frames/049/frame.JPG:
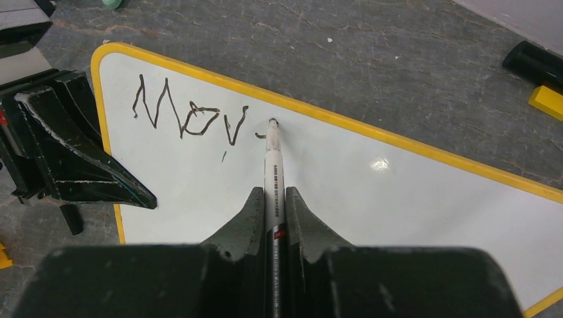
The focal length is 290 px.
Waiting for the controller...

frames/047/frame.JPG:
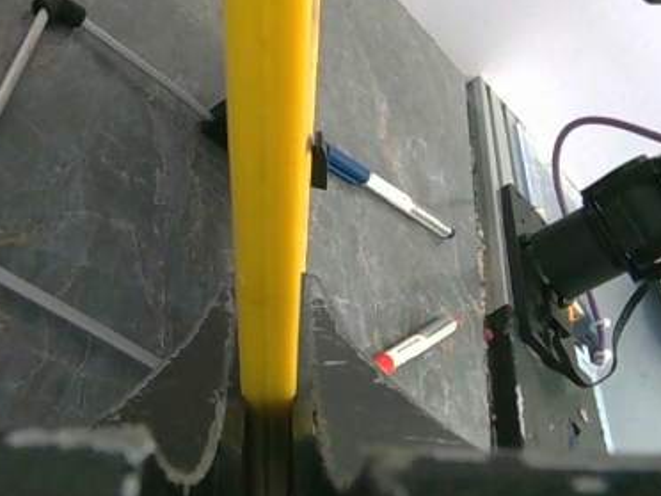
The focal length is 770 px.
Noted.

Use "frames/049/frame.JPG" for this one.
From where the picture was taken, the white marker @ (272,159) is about six inches away.
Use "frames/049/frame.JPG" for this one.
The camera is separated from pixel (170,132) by eight inches.
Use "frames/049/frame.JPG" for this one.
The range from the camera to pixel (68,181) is nine inches.
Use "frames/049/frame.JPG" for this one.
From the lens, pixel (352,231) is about eight inches away.
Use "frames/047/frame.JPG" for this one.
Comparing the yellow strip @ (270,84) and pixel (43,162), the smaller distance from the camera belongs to the yellow strip @ (270,84).
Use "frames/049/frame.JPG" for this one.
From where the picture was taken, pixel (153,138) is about eight inches away.
